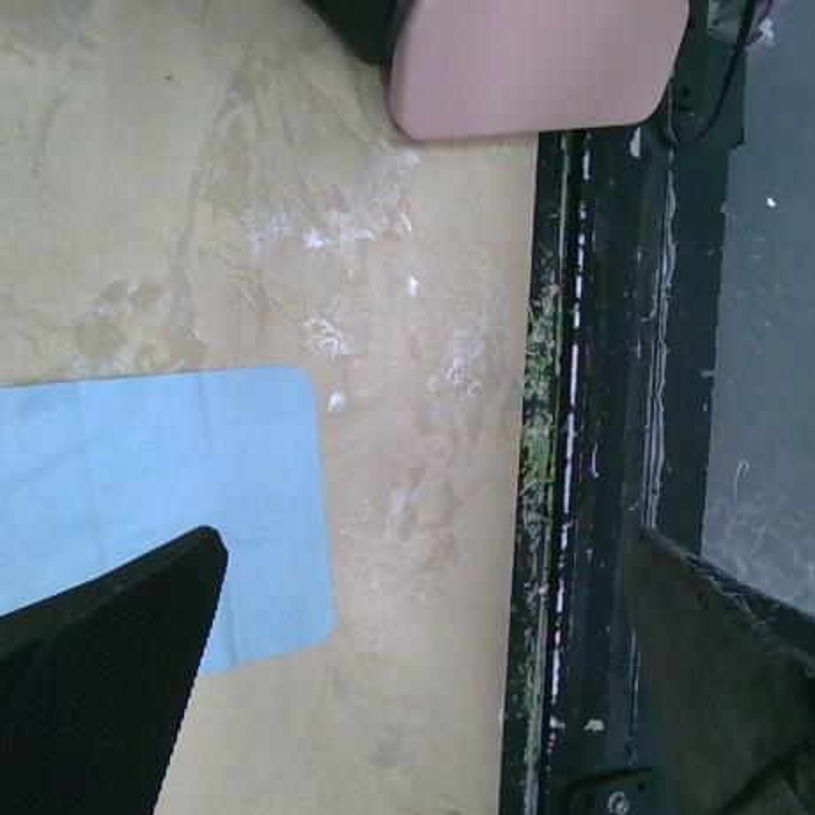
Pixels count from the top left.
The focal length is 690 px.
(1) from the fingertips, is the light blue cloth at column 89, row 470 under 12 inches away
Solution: Yes
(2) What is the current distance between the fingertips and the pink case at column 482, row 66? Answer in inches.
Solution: Around 10.5 inches
